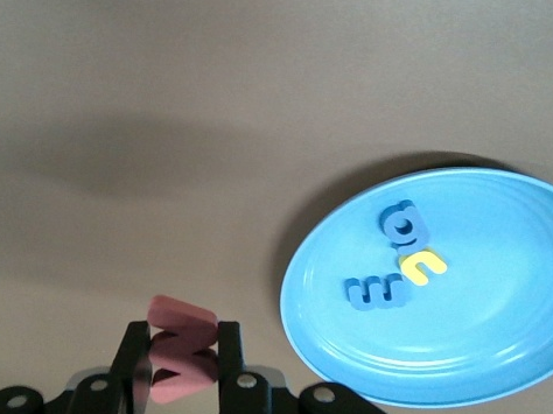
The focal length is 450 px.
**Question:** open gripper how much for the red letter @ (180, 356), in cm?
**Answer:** 2.0cm, roughly.

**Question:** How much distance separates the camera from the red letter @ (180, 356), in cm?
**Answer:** The camera is 14.3cm from the red letter @ (180, 356).

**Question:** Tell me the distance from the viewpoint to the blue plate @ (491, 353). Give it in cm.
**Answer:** Maybe 31.7cm.

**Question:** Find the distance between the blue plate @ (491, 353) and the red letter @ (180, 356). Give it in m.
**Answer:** The distance is about 0.279m.

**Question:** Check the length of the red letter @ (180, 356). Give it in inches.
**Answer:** I make the red letter @ (180, 356) about 1.2in.

